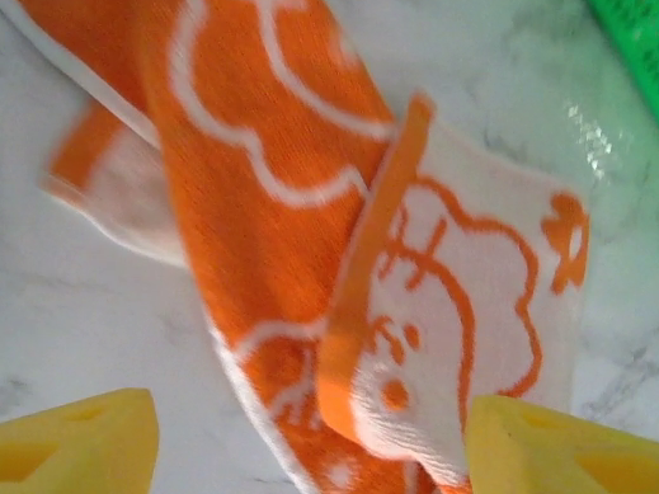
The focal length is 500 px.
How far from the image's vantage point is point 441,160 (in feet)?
0.749

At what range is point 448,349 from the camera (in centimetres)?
20.8

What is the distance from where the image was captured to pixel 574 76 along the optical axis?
12.34 inches

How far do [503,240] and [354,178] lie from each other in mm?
77

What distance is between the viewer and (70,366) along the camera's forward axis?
16.5 centimetres

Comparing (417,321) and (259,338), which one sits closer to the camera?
(259,338)

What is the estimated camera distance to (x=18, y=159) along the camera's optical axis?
16.6 cm

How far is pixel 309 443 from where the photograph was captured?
7.69 inches

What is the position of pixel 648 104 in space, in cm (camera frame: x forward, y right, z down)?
(34.5, 21.5, -9.6)

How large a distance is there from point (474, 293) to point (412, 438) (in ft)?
0.242

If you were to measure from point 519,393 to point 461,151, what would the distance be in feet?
0.377

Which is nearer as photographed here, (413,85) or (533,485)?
(533,485)

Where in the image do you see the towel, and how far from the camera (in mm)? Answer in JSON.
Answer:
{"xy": [272, 151], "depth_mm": 182}

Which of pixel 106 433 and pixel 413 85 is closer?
pixel 106 433

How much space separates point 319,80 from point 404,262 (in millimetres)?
78

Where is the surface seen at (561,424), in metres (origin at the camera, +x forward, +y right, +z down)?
(0.079, 0.037, 0.028)

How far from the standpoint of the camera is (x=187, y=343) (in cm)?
18.4

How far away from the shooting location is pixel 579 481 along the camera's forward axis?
0.213ft
